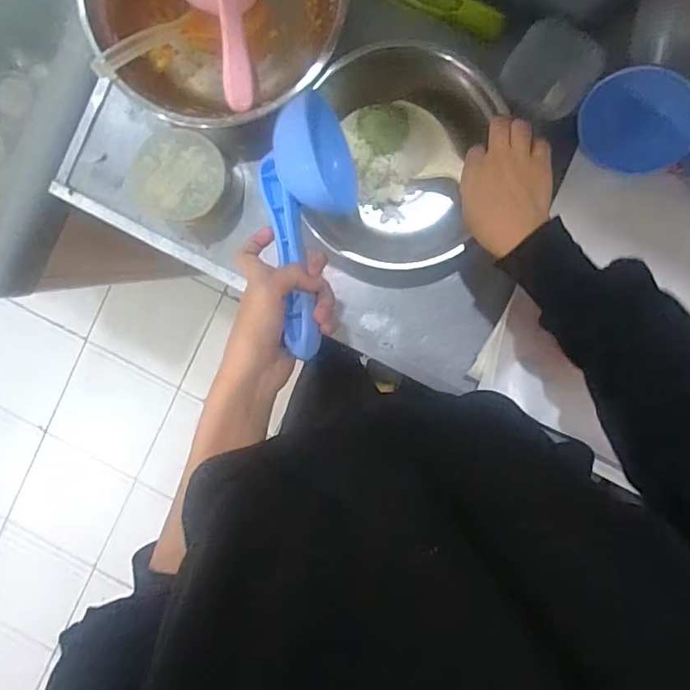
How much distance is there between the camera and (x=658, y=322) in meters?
0.363

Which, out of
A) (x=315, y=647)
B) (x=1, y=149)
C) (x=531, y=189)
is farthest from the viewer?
(x=1, y=149)

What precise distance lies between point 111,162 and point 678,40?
58.0 centimetres

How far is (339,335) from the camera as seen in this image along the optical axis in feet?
1.776

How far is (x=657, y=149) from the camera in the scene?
43.2 centimetres

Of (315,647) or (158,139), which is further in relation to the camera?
(158,139)

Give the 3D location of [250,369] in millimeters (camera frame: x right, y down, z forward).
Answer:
(-61, 13, 325)

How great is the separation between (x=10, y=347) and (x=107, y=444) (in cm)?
40.6

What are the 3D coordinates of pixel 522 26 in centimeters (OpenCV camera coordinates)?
(17.5, -31.5, 45.4)

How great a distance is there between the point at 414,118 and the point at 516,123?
0.373ft

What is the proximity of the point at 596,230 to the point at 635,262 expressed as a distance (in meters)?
0.173

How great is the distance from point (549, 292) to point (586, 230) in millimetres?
185

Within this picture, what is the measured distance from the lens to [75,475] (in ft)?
5.276

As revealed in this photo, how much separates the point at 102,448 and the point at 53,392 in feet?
0.798

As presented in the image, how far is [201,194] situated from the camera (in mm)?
463

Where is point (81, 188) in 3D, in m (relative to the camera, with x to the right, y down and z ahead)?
(-0.296, -0.179, 0.541)

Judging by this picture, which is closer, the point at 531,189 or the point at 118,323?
the point at 531,189

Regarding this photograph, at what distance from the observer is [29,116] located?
0.568 metres

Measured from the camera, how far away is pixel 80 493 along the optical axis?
5.397 ft

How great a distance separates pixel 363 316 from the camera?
0.542 m

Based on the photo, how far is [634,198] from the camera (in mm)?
503

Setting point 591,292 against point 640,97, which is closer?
point 591,292

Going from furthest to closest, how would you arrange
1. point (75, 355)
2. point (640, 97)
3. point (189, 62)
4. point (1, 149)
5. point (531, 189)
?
point (75, 355) > point (1, 149) > point (189, 62) > point (640, 97) > point (531, 189)
